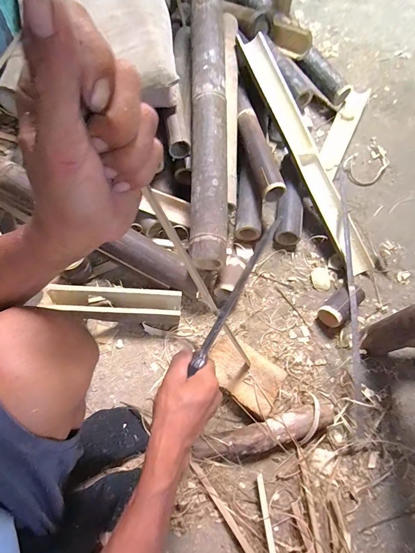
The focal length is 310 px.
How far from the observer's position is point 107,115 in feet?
0.574

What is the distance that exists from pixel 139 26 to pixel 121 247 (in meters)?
0.450

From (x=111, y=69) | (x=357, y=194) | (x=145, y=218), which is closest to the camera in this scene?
(x=111, y=69)

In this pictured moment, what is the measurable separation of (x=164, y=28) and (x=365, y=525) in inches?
42.55

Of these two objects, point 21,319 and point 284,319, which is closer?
point 21,319

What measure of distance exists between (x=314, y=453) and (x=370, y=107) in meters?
1.039

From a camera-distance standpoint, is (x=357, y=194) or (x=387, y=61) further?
(x=387, y=61)

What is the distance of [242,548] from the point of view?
537mm

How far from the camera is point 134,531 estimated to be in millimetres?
276

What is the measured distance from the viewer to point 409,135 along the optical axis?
41.15 inches

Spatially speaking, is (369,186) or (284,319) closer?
(284,319)

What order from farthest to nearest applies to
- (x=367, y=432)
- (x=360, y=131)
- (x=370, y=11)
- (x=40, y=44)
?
(x=370, y=11), (x=360, y=131), (x=367, y=432), (x=40, y=44)

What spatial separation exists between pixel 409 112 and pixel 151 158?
119.3cm

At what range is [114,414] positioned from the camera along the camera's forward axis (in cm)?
61.1

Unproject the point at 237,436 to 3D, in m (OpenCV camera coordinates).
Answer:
(0.058, 0.323, 0.597)

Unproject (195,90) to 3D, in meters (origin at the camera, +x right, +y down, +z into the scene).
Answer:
(-0.031, -0.428, 0.785)

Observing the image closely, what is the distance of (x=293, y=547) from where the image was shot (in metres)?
0.541

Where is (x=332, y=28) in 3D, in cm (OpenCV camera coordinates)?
(44.7, -88.2, 126.3)

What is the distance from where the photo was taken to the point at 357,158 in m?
0.982

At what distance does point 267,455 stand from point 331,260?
1.647 feet

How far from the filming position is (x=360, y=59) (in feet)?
3.966

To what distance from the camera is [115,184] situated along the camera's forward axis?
21.5 cm

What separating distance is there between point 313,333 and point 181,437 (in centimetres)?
50.4
